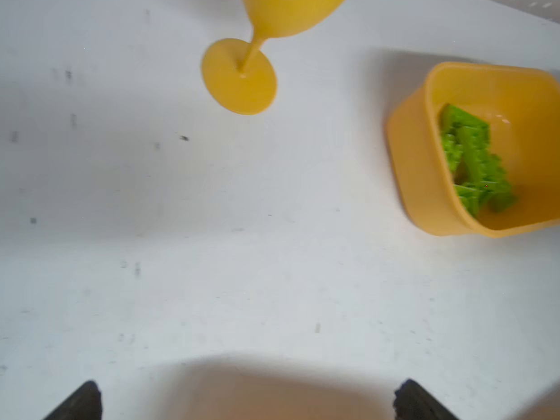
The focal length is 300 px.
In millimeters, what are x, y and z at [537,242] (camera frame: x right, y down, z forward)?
(328, 41, 427)

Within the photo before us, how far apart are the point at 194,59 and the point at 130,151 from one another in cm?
10.3

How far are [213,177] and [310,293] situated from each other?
0.419 ft

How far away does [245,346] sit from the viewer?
0.236 meters

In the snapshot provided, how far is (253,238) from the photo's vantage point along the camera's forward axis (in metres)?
0.260

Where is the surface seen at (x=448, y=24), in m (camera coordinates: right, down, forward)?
(0.229, -0.238, 0.455)

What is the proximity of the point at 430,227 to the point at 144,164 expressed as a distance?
0.278 meters

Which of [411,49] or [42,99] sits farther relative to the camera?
[411,49]

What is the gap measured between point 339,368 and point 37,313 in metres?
0.236

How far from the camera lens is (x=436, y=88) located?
13.86 inches

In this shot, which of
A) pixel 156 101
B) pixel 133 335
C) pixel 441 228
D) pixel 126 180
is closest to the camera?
pixel 133 335

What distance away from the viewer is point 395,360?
29.2cm

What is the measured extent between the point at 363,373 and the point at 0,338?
27.7cm

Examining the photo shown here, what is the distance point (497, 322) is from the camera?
36.1 centimetres

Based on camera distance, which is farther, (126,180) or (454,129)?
(454,129)

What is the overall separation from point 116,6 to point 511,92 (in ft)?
1.476

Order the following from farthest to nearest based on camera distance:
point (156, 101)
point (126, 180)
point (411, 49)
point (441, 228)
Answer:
point (411, 49)
point (441, 228)
point (156, 101)
point (126, 180)

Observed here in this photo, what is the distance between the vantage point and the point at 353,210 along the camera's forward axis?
1.022 feet

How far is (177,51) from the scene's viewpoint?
27.0 centimetres

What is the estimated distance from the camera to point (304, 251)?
0.278m

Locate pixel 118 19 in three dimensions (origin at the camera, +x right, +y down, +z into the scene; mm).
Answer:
(-140, -153, 254)

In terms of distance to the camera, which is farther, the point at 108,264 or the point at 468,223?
the point at 468,223

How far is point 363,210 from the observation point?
1.039 feet
